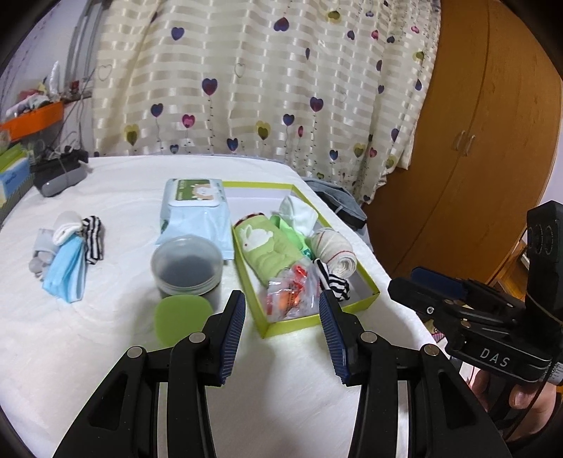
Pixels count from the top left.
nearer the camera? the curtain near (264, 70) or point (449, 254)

The curtain near (264, 70).

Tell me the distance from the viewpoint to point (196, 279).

17.8 cm.

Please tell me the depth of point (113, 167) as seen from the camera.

39.7 cm.

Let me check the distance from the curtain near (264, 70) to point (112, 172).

57.9 cm.

